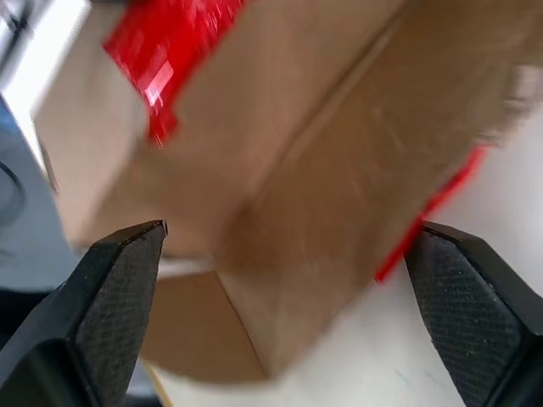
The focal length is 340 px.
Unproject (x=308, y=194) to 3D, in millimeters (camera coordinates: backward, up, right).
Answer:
(-116, 3, 14)

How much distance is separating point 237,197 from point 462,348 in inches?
3.43

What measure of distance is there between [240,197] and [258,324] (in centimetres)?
4.8

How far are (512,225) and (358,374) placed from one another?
0.06 meters

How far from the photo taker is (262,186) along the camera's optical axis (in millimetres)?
131

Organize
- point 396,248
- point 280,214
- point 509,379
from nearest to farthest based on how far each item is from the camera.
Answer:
1. point 509,379
2. point 396,248
3. point 280,214

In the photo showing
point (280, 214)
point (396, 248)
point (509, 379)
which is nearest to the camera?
point (509, 379)

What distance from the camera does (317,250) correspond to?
10.2 centimetres

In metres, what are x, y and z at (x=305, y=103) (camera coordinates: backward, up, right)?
(-0.120, 0.035, 0.014)

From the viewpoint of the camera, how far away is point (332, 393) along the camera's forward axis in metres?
0.10

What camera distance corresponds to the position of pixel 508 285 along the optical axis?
0.06m

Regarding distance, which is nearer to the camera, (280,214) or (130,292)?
(130,292)

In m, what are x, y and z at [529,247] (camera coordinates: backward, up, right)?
(-0.086, -0.012, 0.068)

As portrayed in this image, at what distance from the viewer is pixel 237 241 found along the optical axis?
13.9cm

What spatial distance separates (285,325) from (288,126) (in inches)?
2.74

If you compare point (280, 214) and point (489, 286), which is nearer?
point (489, 286)

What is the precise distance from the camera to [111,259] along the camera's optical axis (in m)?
0.07

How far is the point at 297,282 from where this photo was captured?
10.5cm

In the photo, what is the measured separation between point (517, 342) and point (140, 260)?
7.8 centimetres

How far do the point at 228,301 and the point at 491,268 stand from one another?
0.09m

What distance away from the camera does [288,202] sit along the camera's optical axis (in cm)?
12.1

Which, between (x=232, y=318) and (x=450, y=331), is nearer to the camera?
(x=450, y=331)

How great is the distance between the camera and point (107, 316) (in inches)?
2.50
